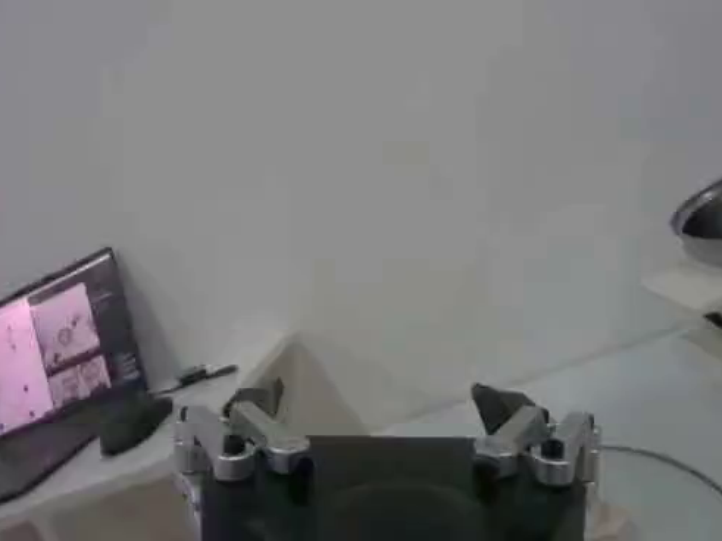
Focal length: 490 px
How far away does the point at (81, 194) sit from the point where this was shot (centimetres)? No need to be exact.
84 centimetres.
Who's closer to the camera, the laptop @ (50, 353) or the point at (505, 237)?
The point at (505, 237).
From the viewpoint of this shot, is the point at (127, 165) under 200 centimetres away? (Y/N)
Y.
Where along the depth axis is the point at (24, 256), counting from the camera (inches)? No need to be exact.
35 inches.
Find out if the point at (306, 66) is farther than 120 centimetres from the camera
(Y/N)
N.
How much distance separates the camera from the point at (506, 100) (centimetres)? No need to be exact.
65 centimetres.
